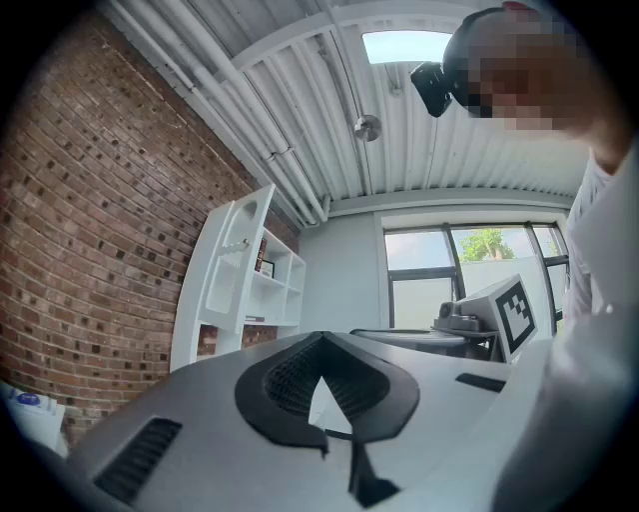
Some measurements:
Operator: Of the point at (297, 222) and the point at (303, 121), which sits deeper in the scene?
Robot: the point at (297, 222)
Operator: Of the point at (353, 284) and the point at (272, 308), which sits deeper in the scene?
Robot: the point at (353, 284)
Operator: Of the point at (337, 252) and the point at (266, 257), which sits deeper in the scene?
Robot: the point at (337, 252)
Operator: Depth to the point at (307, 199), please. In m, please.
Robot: roughly 1.73 meters
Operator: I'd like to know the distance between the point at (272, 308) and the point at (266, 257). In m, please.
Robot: roughly 0.46 meters
